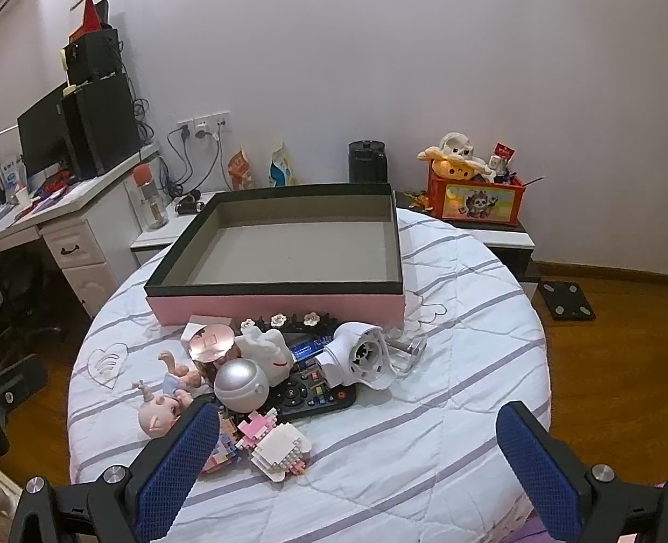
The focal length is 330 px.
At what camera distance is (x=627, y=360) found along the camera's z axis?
0.99m

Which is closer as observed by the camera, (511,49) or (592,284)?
(511,49)

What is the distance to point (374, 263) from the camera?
1.340 ft

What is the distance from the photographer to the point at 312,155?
1261mm

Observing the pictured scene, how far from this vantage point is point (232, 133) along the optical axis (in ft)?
4.02

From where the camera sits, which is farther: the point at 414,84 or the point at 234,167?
the point at 234,167

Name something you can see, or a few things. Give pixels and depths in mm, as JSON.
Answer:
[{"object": "block toy", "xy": [281, 450], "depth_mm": 211}]

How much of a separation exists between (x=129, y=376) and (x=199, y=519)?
17.9 cm

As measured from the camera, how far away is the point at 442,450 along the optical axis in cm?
21.7

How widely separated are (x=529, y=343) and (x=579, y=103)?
128.3 centimetres

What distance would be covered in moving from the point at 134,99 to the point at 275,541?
1.59 metres

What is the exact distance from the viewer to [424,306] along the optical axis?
346mm

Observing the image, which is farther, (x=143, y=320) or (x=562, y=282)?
(x=562, y=282)

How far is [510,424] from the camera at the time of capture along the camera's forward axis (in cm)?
8.9

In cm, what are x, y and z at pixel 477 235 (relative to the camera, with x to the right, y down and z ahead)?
(47.4, -13.0, 103.0)

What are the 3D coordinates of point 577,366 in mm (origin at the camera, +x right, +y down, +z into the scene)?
(959, 347, 1014)

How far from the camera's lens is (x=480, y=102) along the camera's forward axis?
1047 millimetres

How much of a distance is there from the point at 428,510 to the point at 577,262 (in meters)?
1.72
